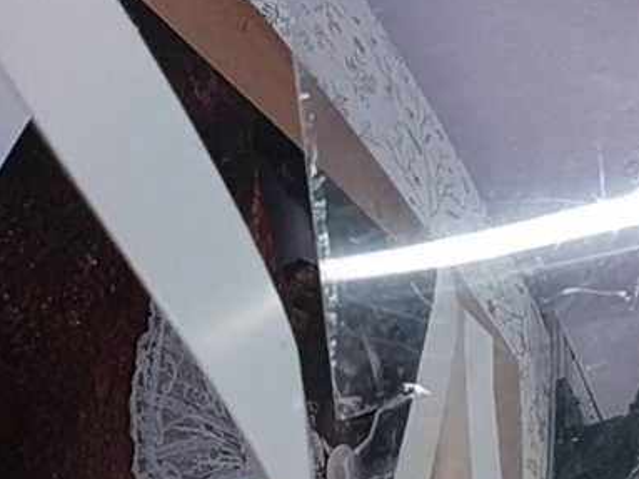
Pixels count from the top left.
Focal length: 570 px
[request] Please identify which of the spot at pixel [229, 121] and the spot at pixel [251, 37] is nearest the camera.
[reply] spot at pixel [229, 121]
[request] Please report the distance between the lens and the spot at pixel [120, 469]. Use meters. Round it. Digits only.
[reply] 0.14
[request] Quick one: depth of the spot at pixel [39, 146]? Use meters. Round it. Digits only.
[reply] 0.16
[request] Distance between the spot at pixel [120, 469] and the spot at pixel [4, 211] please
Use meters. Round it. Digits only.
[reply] 0.08
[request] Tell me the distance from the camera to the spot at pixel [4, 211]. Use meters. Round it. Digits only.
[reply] 0.14
